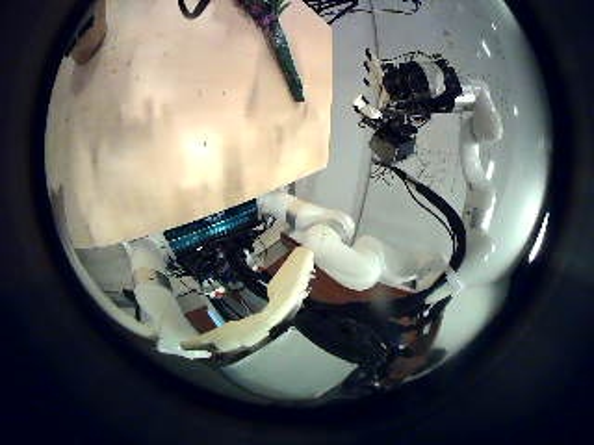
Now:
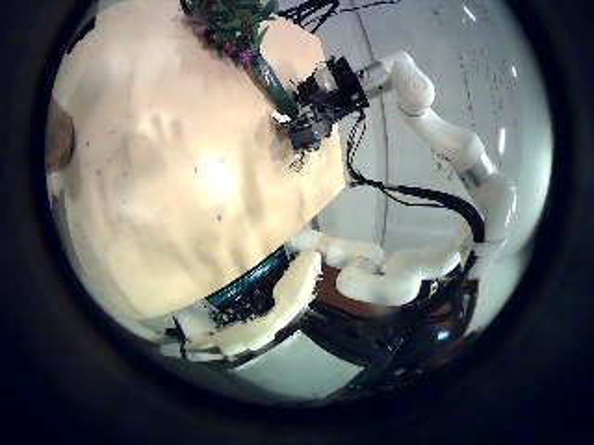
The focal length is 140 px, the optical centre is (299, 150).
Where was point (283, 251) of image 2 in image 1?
[254, 209]
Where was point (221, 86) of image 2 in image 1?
[240, 37]
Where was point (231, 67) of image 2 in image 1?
[251, 25]
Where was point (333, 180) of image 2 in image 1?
[317, 156]
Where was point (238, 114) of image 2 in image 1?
[247, 62]
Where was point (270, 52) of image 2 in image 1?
[286, 25]
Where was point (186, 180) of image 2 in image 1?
[188, 100]
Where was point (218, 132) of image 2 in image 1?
[226, 70]
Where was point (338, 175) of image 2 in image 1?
[323, 154]
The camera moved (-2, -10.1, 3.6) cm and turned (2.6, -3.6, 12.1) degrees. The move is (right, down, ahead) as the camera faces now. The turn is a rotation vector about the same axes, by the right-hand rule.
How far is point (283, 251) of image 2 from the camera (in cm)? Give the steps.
Match in image 1: (254, 209)
Lens distortion: too large to triangulate
Depth ≈ 42.9 cm
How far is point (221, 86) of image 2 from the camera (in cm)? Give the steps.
Match in image 1: (240, 37)
Lens distortion: too large to triangulate
Depth ≈ 26.8 cm
